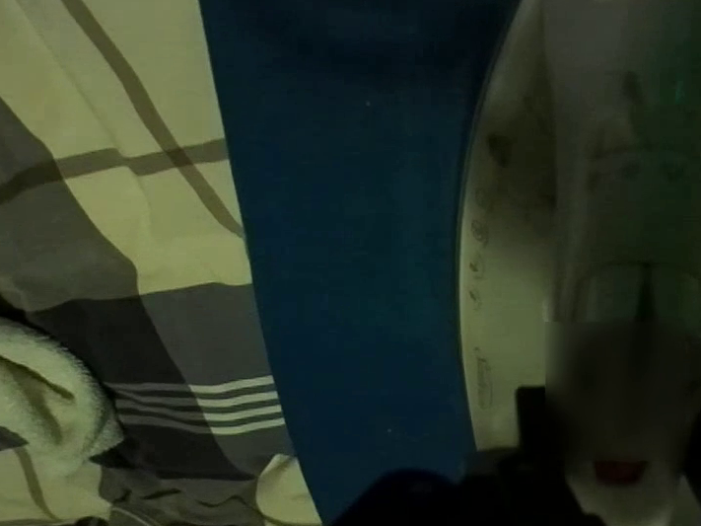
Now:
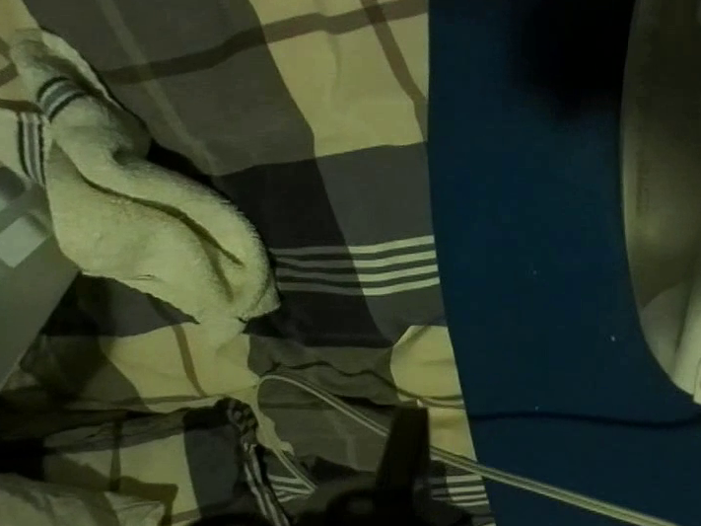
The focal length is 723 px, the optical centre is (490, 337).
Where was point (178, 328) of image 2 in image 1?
[21, 450]
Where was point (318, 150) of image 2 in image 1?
[143, 287]
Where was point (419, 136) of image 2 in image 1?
[249, 278]
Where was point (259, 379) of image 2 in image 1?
[111, 508]
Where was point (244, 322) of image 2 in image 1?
[83, 458]
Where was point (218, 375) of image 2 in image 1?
[69, 500]
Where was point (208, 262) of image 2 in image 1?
[28, 403]
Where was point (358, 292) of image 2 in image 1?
[206, 430]
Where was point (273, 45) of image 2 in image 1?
[71, 181]
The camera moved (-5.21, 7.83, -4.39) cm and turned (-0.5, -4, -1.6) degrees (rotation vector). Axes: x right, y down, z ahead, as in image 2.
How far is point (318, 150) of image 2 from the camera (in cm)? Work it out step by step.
In image 1: (143, 287)
Lens distortion: small
With the camera's turn undone = (143, 287) rotated by (0.5, 4, 1.6) degrees = (205, 274)
Disparity in y = 274 − 150 = 124 px
Pixels from centre = 274 − 337 = -63 px
Depth = (focal length × move down − pixels from centre × move ahead) / disparity = (723 × 7.83 − (-63) × (-4.39)) / 124 = (5661.09 − 276.57) / 124 = 5384.52 / 124 = 43.4 cm
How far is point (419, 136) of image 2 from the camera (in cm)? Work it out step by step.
In image 1: (249, 278)
Lens distortion: small
With the camera's turn undone = (249, 278) rotated by (0.5, 4, 1.6) degrees = (306, 267)
Disparity in y = 267 − 136 = 131 px
Pixels from centre = 267 − 337 = -70 px
Depth = (focal length × move down − pixels from centre × move ahead) / disparity = (723 × 7.83 − (-70) × (-4.39)) / 131 = (5661.09 − 307.3) / 131 = 5353.79 / 131 = 40.9 cm
